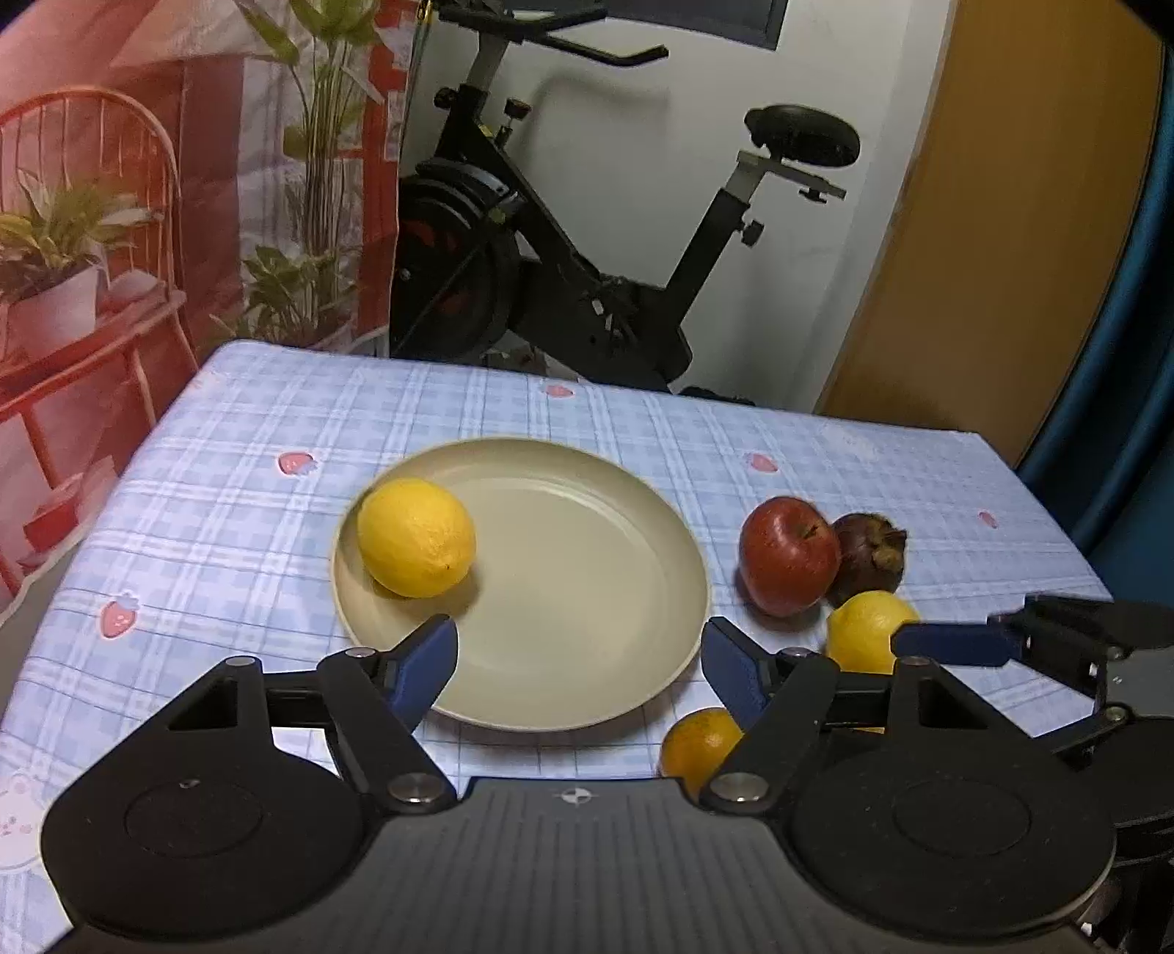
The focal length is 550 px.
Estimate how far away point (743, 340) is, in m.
1.245
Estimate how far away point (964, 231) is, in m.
0.465
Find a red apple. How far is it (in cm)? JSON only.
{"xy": [789, 551], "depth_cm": 26.5}
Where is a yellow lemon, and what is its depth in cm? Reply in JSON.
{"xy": [417, 541], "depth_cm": 22.7}
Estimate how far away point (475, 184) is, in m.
0.963
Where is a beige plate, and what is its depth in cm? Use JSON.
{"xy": [580, 604], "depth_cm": 27.6}
